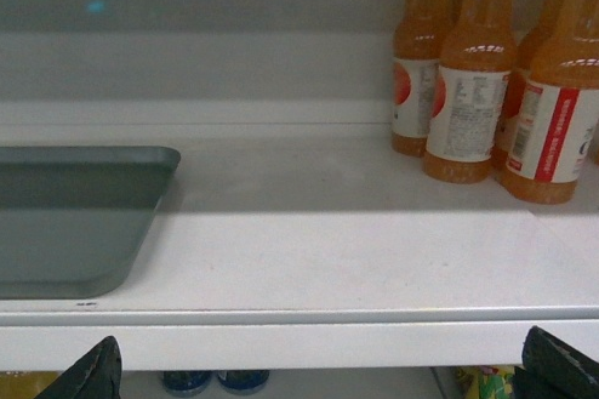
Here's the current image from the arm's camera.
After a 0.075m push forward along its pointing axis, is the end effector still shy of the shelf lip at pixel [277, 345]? yes
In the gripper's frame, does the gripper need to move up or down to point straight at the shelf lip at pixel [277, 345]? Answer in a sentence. Shift down.
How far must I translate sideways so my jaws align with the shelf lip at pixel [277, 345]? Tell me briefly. From here, 0.009m to the left.
